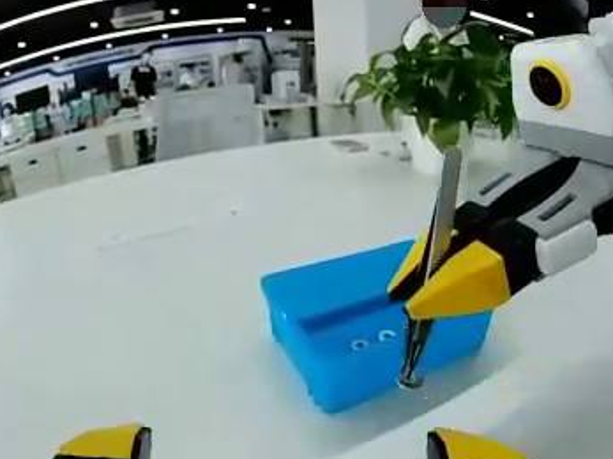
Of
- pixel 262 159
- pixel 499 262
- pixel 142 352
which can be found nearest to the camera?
pixel 499 262

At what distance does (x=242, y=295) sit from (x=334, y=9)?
10.546 ft

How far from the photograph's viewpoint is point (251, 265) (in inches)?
17.42

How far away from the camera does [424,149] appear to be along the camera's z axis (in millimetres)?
775

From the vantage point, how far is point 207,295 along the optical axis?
0.383 metres

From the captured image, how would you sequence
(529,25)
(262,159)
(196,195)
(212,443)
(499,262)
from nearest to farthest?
(499,262) → (212,443) → (196,195) → (262,159) → (529,25)

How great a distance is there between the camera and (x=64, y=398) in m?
0.239

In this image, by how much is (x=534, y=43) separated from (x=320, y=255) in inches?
13.84

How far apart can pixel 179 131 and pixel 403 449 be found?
161.1cm

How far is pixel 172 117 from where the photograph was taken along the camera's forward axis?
1.543m

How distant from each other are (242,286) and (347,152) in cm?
67.9

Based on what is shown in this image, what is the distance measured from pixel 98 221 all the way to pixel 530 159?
67.3cm

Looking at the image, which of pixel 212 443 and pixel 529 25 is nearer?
pixel 212 443

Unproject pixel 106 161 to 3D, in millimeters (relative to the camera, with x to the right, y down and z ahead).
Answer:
(-1358, -483, 2267)

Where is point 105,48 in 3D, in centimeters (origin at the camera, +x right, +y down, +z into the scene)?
(-277.1, -258.3, 422.3)

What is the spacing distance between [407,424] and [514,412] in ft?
0.277

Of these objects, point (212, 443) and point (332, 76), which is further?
point (332, 76)

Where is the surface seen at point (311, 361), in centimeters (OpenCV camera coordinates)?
(0.4, 8.2, 22.4)

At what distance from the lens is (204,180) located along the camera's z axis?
2.660 ft

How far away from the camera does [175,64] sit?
177.15 inches

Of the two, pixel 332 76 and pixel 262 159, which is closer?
pixel 262 159

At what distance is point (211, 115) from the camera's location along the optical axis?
1615 millimetres

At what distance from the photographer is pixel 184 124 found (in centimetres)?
157.3
